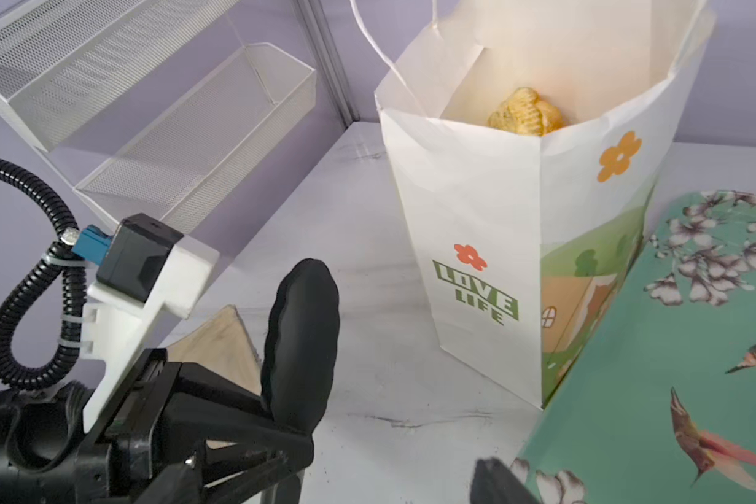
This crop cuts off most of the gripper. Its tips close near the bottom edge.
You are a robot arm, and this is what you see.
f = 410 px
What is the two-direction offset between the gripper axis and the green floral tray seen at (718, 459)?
282 millimetres right, 173 millimetres down

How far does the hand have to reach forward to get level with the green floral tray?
135 millimetres

